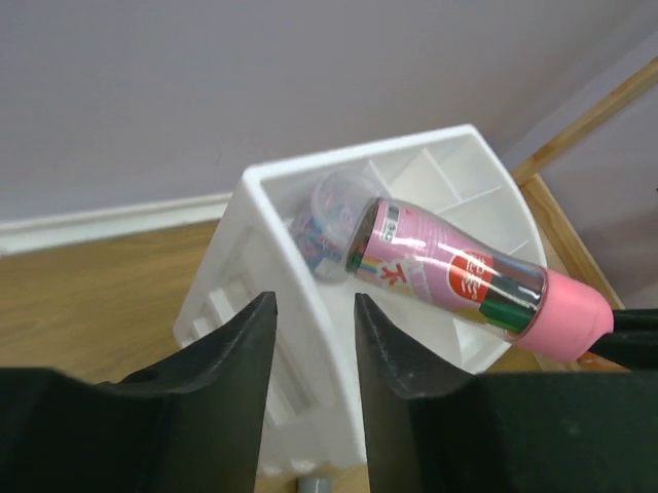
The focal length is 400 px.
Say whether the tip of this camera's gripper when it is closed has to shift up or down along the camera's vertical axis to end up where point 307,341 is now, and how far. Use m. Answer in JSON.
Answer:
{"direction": "down", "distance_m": 0.030}

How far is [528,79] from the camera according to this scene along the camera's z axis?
2.027ft

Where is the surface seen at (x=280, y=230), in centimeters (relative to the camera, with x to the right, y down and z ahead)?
(-2.6, -1.1, 20.8)

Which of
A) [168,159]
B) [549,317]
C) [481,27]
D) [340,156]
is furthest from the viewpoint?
[481,27]

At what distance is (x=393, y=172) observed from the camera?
1.050ft

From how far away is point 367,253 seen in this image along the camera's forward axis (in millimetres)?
198

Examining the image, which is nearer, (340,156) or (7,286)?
(340,156)

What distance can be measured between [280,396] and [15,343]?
10.08 inches

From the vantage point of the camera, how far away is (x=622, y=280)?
2.487 ft

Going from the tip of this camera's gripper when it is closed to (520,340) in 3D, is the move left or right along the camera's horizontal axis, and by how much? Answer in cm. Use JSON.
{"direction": "right", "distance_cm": 9.7}

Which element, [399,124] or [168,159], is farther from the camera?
[399,124]

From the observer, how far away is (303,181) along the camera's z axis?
0.242m

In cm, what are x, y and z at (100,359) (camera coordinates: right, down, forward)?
(-21.7, 10.2, 37.4)

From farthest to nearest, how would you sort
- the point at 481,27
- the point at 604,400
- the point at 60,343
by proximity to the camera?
the point at 481,27 → the point at 60,343 → the point at 604,400

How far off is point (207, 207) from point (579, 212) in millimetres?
706

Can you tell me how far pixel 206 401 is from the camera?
66 mm

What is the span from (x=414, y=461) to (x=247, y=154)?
18.05 inches

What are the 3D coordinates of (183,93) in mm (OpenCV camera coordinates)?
(-132, -140, 356)

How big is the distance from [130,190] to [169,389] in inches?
17.04

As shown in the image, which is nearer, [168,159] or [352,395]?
[352,395]

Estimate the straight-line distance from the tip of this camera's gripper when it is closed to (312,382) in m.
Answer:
0.100

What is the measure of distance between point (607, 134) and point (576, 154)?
61 mm

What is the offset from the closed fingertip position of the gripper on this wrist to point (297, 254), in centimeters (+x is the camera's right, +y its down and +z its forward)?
(-1.1, -1.7, 5.7)

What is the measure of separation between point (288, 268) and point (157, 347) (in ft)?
0.860

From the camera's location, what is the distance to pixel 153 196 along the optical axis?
18.38 inches

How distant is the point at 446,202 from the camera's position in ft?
1.020

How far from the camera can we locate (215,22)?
1.007ft
